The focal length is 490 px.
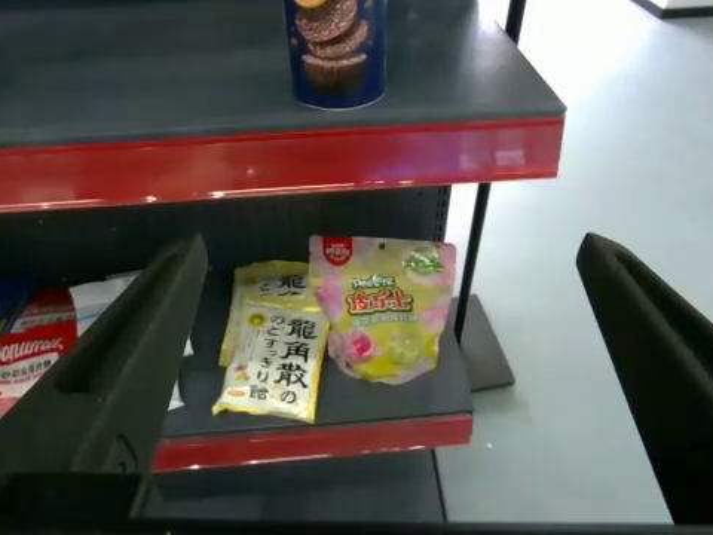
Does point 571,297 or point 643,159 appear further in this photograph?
point 643,159

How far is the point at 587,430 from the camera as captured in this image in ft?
3.892

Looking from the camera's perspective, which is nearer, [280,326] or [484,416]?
[280,326]

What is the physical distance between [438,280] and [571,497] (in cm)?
80.0

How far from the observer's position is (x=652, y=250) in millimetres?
1610

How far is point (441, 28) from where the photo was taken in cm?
43.3

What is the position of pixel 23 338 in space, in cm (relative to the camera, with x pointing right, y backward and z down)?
(-47.0, -68.6, 10.0)

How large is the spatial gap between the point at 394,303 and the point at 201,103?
33.9 cm

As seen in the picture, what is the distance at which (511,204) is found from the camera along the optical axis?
68.77 inches

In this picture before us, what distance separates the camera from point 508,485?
3.595ft

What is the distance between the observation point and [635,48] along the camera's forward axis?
2.549 meters

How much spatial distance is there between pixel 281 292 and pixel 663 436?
0.689 metres

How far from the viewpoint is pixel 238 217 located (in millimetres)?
762

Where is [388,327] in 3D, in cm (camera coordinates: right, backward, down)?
(4.1, -61.7, 7.6)

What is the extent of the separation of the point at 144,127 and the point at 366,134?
5.63 inches

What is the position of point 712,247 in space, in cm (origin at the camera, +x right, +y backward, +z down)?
(118.3, -162.7, -6.7)

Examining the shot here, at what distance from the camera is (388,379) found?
667 millimetres

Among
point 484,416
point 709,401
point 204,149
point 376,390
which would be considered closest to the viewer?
point 709,401

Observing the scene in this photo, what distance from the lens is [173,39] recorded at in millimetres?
445

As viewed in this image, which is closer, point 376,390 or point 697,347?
point 697,347

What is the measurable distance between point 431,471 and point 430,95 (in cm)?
82.4

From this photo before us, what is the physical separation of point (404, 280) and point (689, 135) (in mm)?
2055

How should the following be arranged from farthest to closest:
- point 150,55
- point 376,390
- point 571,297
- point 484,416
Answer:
point 571,297 > point 484,416 > point 376,390 > point 150,55
